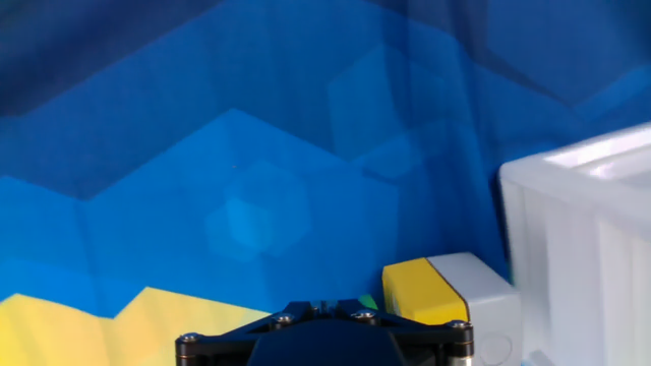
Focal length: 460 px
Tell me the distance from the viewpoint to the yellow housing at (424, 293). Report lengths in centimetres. Approximately 28.4 centimetres.
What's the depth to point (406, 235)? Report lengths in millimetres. 329 millimetres.
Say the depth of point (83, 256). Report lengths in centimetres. Somewhere near 29.1 centimetres.
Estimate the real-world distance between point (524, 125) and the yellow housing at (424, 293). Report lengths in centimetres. My estimate is 14.1 centimetres.
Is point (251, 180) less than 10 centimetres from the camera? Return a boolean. False
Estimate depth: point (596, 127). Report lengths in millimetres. Roughly 337 millimetres.
